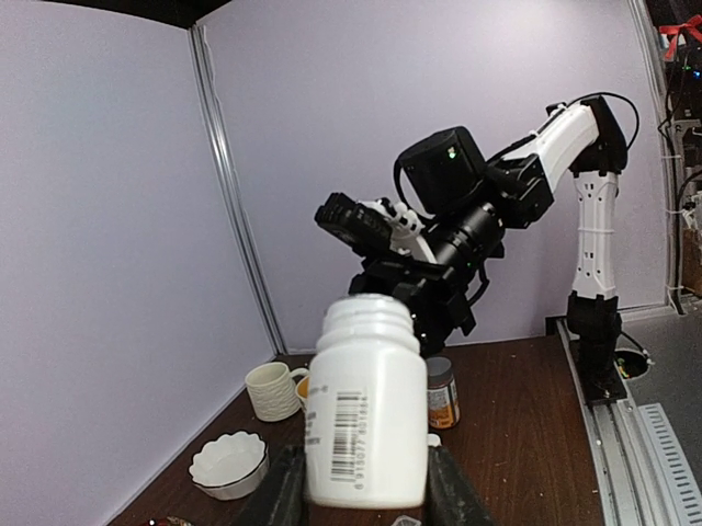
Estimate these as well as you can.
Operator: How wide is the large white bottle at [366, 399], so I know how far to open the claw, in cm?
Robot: 2.9cm wide.
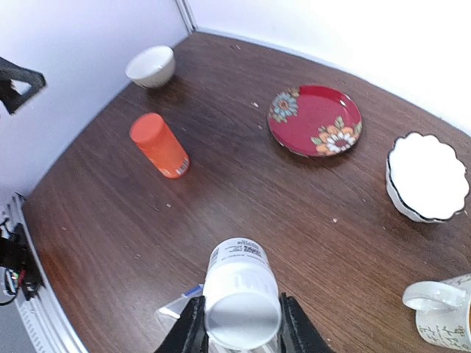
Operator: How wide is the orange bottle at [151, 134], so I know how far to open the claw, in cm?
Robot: 5.1cm wide.
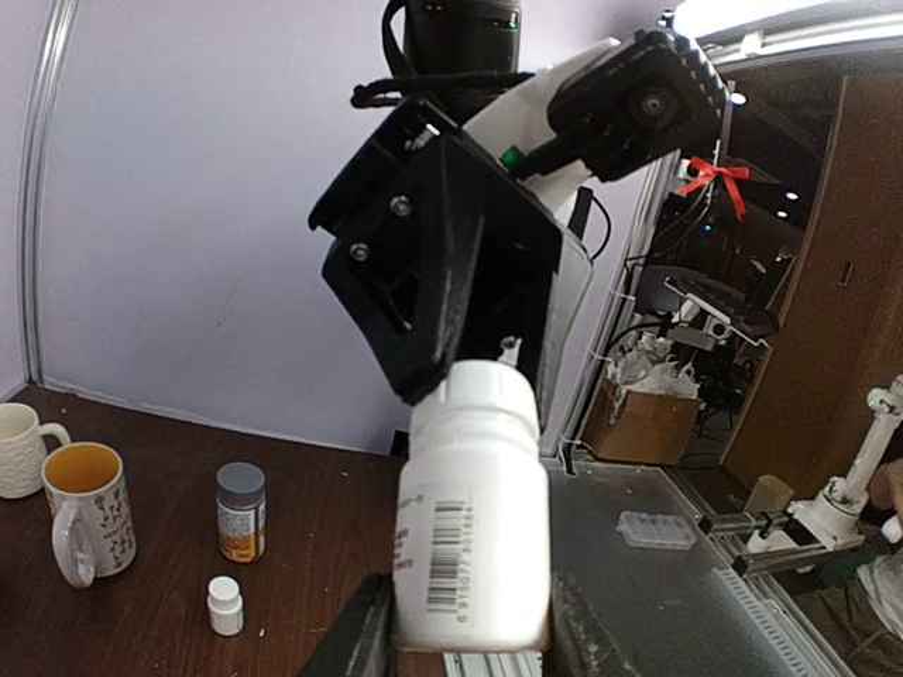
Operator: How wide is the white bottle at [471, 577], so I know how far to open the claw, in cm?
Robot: 3.0cm wide.
